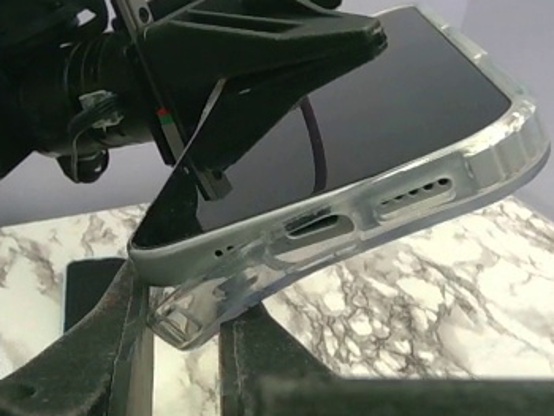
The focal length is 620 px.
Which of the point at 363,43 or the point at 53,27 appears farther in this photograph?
the point at 53,27

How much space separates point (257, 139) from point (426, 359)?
48.6 cm

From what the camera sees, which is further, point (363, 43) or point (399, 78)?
point (363, 43)

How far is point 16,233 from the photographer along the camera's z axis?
0.731 m

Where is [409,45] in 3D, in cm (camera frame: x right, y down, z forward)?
(3.7, -4.6, 17.8)

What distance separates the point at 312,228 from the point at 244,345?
0.020 meters

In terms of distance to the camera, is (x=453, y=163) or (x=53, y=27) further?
(x=53, y=27)

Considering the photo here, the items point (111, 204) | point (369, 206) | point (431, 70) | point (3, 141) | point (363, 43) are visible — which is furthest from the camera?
point (111, 204)

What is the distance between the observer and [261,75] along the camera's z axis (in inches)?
7.96

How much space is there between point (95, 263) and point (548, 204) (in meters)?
0.605

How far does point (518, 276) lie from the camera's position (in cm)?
75.2

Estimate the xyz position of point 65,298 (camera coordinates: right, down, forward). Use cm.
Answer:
(-21.9, 9.4, 62.8)

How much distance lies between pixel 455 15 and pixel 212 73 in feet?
2.662

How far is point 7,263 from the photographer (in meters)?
0.685

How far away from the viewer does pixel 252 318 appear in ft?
0.349

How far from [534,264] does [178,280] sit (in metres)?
0.748

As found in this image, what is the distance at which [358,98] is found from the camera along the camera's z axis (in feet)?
0.531

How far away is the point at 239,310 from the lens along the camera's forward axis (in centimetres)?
11.1

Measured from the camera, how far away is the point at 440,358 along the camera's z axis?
63.0 centimetres

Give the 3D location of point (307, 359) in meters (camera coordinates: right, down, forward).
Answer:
(0.004, 0.022, 0.089)

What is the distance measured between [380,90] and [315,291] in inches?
21.71

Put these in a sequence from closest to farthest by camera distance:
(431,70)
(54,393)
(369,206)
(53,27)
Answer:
(54,393)
(369,206)
(431,70)
(53,27)

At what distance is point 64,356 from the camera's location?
8.8 cm
